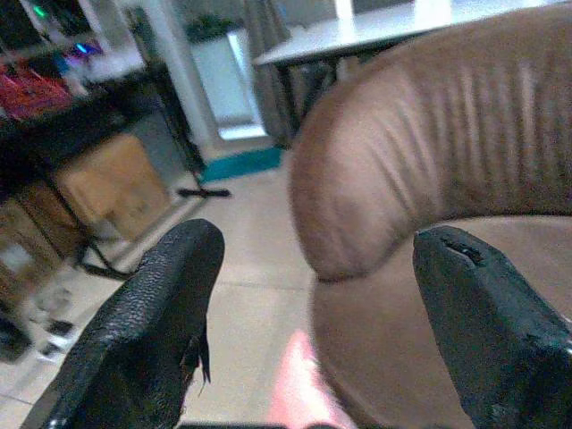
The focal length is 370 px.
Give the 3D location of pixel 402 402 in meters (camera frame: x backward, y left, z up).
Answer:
(-0.508, -0.157, -0.263)

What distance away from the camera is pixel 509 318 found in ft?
0.209

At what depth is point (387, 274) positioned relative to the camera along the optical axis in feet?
2.288

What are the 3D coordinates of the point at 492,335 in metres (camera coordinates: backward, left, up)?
(-0.067, -0.038, -0.022)

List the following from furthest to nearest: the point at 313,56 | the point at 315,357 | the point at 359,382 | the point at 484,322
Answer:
the point at 313,56 > the point at 315,357 > the point at 359,382 > the point at 484,322

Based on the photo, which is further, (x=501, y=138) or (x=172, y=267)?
(x=501, y=138)

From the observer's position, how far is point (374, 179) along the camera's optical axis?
0.691 meters

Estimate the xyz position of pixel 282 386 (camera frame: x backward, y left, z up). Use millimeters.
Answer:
(-662, 15, -313)

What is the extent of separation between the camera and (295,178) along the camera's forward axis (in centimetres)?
66.5

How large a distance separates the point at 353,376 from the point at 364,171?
1.159 feet

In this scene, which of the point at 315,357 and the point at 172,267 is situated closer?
the point at 172,267

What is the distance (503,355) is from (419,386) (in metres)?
0.515

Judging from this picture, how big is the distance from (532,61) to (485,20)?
0.136 m

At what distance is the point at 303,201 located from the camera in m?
0.651

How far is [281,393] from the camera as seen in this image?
2.159 ft

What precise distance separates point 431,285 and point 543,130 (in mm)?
757

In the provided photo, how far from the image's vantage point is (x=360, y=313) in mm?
637

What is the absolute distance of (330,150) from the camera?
0.657 metres

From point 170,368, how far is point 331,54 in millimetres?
992

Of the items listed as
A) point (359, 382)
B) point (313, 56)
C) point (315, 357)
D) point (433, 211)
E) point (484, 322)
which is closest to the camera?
point (484, 322)

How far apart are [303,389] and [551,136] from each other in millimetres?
652

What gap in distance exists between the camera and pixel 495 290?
2.70 inches
